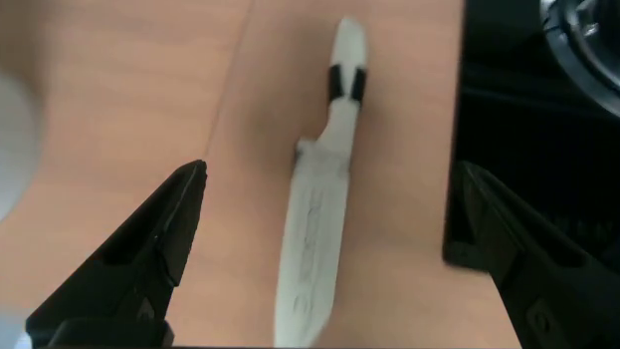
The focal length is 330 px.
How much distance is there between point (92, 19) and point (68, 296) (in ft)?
1.03

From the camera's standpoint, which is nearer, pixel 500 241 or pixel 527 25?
pixel 500 241

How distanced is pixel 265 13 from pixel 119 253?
281 mm

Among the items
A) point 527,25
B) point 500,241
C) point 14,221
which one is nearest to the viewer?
point 500,241

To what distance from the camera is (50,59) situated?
276mm

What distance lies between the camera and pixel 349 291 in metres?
0.23

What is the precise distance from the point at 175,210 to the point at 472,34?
316mm

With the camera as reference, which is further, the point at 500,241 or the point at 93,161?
the point at 93,161

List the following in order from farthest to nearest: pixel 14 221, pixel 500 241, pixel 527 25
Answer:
1. pixel 527 25
2. pixel 14 221
3. pixel 500 241

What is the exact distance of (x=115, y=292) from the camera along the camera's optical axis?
2.62 inches

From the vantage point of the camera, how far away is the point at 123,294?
0.07 meters

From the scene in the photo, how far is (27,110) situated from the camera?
259 mm

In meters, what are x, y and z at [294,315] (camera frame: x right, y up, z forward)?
(-0.011, -0.095, 0.220)

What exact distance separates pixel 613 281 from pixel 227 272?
21.0cm

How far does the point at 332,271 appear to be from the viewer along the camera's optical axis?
22.7cm

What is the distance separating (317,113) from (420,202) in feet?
0.36

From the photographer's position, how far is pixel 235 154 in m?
0.26

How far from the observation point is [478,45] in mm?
301

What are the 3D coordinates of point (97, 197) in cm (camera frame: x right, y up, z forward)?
(-16.1, -1.8, 24.4)

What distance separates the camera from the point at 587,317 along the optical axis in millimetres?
66

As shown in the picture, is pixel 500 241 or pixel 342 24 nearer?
pixel 500 241

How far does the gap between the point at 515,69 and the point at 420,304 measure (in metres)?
0.22

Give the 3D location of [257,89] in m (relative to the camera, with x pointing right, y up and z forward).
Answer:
(-0.046, 0.073, 0.278)
